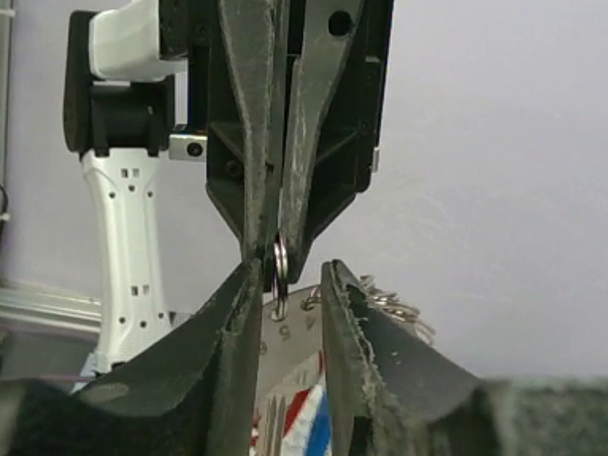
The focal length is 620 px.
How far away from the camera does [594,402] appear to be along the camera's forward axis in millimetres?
34

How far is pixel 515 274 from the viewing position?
884mm

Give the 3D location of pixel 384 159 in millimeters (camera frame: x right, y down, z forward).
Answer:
(105, -89, 807)

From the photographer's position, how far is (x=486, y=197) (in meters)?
0.83

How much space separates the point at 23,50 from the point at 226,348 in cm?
74.8

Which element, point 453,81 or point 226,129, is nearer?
point 226,129

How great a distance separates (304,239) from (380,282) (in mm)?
707

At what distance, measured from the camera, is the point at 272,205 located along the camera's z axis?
0.554 ft

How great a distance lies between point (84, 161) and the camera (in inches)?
21.82

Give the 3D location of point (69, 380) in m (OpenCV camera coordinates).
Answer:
(-0.283, 0.183, 0.753)

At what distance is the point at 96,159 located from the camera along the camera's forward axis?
1.769 ft

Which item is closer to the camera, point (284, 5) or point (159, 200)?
point (284, 5)

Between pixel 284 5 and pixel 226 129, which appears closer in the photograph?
pixel 284 5

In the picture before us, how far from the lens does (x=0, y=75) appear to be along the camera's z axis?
721 millimetres

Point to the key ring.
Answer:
(278, 261)

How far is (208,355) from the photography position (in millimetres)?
89

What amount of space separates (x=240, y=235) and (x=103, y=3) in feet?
2.03

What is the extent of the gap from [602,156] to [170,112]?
57.2 cm
